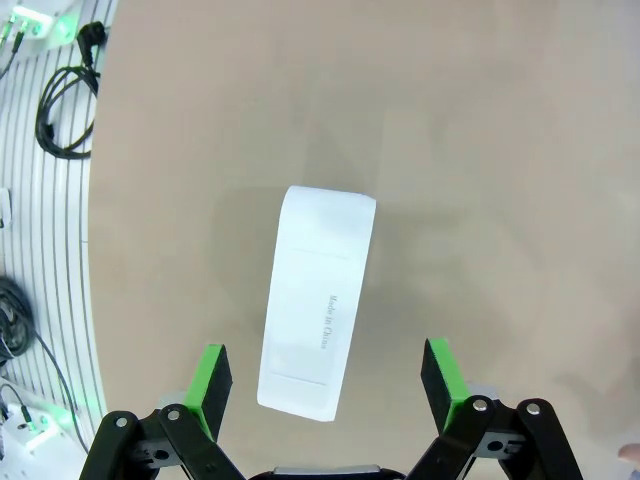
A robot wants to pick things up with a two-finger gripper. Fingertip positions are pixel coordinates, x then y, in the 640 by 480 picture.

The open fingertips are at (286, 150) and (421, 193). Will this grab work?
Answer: No

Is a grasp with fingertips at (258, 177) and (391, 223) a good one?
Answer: No

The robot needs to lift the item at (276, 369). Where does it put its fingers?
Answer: [[262, 291], [374, 312]]

